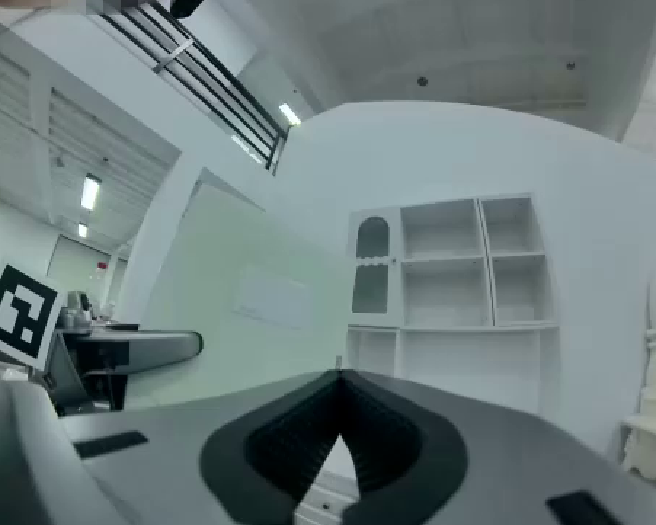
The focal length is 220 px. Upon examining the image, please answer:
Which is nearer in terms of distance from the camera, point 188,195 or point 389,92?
point 188,195

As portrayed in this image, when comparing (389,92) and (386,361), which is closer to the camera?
(386,361)

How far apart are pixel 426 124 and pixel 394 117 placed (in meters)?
0.358

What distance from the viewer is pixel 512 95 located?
2.469 m

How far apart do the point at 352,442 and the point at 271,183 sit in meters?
2.424

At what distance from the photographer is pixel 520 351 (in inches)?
32.37

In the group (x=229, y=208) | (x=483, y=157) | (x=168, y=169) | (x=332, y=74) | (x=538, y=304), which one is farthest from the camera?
(x=332, y=74)

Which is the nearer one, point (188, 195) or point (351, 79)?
point (188, 195)

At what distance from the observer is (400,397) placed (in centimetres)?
7.5

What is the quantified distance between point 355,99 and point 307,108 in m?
1.229

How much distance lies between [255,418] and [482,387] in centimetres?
124.7

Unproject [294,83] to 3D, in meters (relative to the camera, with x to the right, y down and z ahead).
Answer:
(-0.583, -2.964, 3.019)

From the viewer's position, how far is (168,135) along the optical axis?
1297mm

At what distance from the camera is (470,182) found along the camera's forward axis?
1211mm

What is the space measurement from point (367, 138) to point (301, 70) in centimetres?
227.0

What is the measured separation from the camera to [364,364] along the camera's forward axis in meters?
1.145

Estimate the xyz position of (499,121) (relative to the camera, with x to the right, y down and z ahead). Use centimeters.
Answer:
(130.0, -107.6, 122.0)

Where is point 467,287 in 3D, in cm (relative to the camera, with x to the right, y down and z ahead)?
(74.3, 13.6, 104.4)

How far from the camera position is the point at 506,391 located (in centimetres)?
79.2

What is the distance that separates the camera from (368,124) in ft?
6.169

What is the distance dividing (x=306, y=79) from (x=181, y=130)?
101.26 inches

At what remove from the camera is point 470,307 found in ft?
3.302

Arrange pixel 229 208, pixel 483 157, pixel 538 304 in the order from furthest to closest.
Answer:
pixel 483 157, pixel 538 304, pixel 229 208
